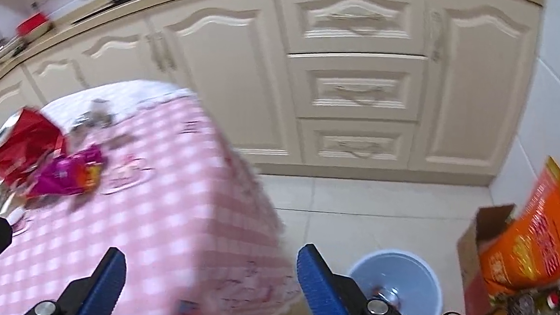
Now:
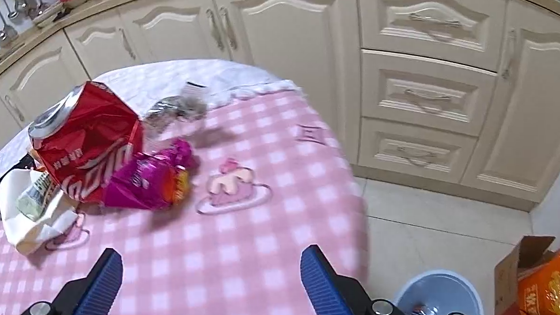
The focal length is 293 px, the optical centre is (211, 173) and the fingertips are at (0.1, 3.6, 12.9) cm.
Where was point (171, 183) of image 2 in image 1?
[82, 174]
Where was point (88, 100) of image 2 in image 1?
[26, 119]
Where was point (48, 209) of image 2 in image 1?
[3, 207]
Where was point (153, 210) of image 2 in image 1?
[73, 196]
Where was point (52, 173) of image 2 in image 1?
[5, 179]
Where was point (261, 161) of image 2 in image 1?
[152, 152]
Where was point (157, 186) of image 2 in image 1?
[71, 177]
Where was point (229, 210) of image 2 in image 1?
[123, 189]
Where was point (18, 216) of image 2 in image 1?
out of view
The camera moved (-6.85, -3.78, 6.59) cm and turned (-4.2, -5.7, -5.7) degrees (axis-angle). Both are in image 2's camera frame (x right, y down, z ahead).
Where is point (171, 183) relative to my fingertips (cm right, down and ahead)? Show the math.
In image 1: (82, 174)
Lens distortion: too large to triangulate
Estimated depth ~ 21.3 cm
Right of the camera = (x - centre x) * depth / focal length = (171 - 211) * 21.3 / 293 = -2.9 cm
Down from the camera = (y - centre y) * depth / focal length = (183 - 173) * 21.3 / 293 = 0.7 cm
Offset = (right, down, depth) - fingertips = (-2.9, 0.7, 21.3) - (0.1, 3.6, 12.9) = (-3.0, -2.9, 8.4) cm
Between the fingers? no
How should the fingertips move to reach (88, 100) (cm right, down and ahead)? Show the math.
In image 1: (26, 119)
Lens distortion: too large to triangulate
Estimated depth ~ 20.2 cm
Right of the camera ~ -9.3 cm
Down from the camera ~ -5.5 cm
Offset = (right, down, depth) - fingertips = (-9.3, -5.5, 20.2) - (0.1, 3.6, 12.9) = (-9.4, -9.1, 7.3) cm
Between the fingers? no
